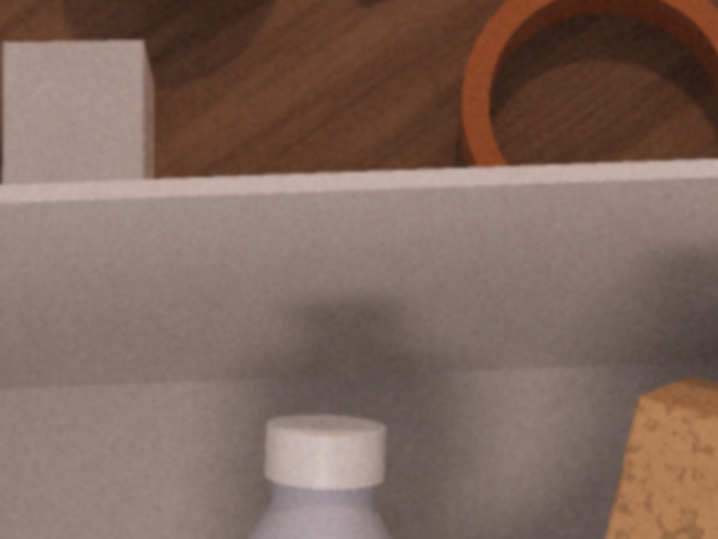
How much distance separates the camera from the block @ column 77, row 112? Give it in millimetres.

866

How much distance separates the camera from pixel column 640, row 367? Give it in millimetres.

890

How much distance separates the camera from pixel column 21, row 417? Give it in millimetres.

887

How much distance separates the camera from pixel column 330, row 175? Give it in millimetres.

680

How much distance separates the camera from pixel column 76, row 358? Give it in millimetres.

849

